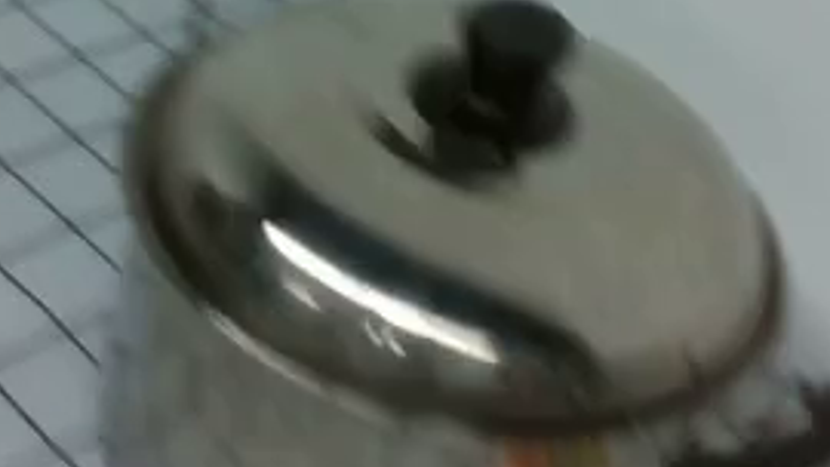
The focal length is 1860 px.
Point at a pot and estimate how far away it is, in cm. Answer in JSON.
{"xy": [450, 253], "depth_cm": 56.4}
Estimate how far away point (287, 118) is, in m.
0.60
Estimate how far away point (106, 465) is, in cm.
65.3
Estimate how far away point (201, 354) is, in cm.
58.2
